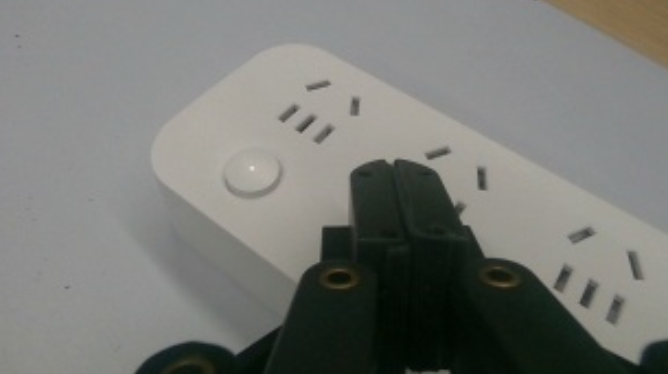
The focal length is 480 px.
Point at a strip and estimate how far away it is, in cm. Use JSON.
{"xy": [336, 171], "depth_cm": 12.6}
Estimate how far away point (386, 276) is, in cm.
7.3
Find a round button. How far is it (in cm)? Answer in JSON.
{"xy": [250, 171], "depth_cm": 12.3}
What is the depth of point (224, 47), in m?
0.201
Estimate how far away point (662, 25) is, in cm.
25.6
